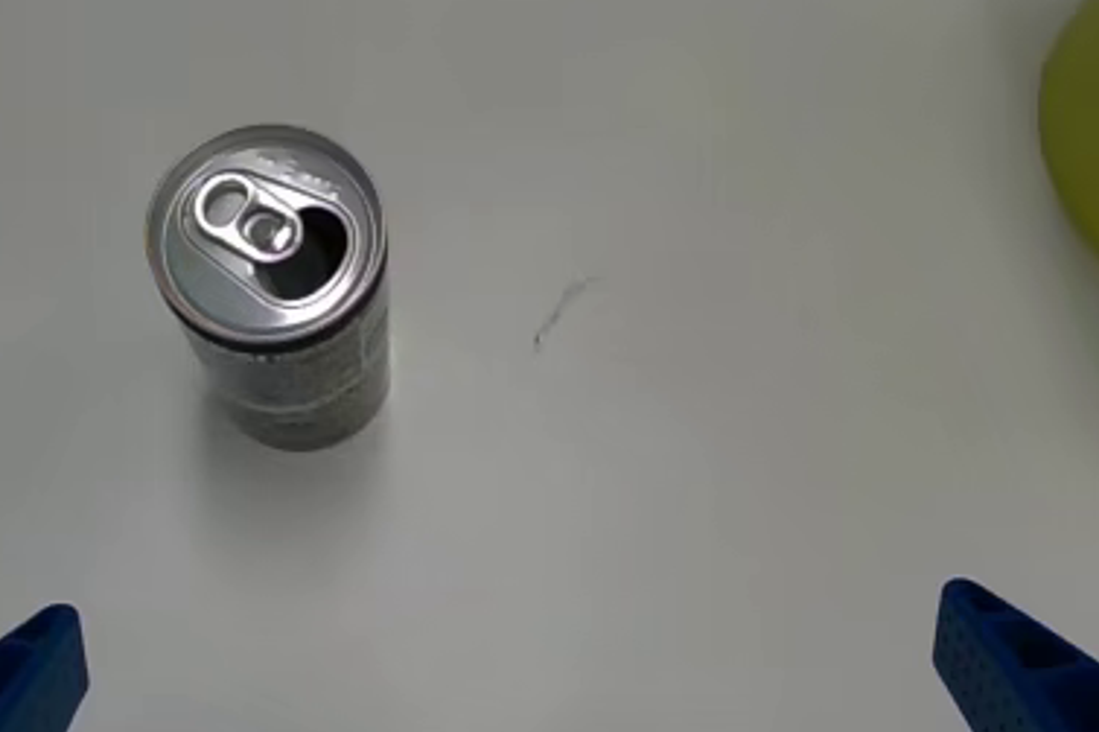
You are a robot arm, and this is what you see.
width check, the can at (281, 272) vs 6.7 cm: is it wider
no
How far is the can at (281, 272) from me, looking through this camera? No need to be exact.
The can at (281, 272) has a depth from the camera of 24 cm.
